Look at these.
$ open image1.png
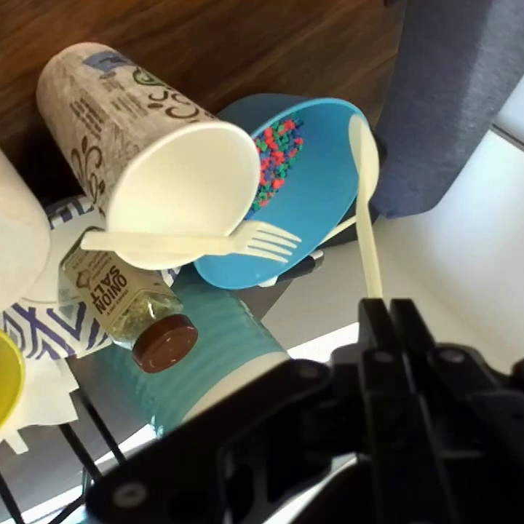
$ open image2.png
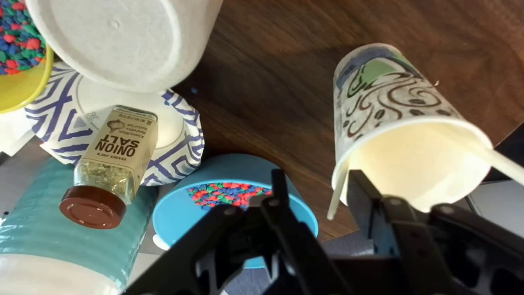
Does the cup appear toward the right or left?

right

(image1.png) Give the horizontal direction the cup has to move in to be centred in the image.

right

